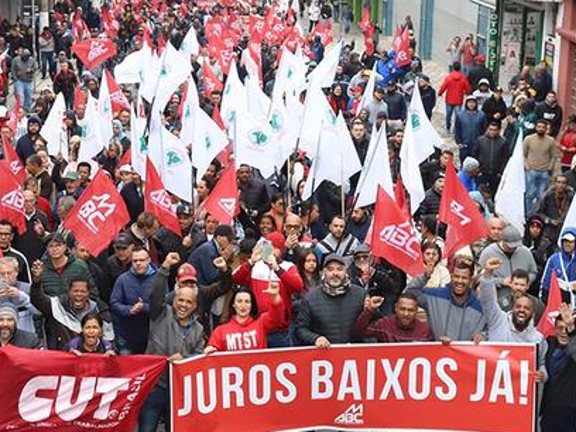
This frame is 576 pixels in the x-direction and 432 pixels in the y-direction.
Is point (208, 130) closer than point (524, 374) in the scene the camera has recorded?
No

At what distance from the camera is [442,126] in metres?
26.5

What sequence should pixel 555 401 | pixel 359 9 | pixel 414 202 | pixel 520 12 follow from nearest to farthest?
pixel 555 401 → pixel 414 202 → pixel 520 12 → pixel 359 9

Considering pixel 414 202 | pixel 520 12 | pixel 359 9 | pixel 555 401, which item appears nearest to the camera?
pixel 555 401

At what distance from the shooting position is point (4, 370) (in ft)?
26.8

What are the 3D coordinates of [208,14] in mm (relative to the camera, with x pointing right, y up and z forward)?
(-2456, 6196, 38476)

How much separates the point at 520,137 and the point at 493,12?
1697cm

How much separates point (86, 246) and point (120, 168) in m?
2.75

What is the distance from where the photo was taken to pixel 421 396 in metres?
8.83

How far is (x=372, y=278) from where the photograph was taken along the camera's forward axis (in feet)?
32.9

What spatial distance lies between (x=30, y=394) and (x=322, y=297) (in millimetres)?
2140

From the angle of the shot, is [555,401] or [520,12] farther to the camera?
[520,12]

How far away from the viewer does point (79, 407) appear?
8.42 metres

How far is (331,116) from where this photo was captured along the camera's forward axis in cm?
1391

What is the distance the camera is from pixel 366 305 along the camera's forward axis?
9025mm

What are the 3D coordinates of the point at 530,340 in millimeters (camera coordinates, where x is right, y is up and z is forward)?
(1677, -866, 8735)

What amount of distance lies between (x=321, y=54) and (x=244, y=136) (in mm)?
15778

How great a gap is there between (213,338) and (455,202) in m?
3.09

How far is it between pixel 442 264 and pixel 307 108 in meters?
4.92

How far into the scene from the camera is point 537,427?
32.0 ft

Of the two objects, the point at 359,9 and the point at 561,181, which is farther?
the point at 359,9

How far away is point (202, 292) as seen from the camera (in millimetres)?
9826

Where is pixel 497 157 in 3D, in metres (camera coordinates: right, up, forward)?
(2.65, 0.74, 15.94)
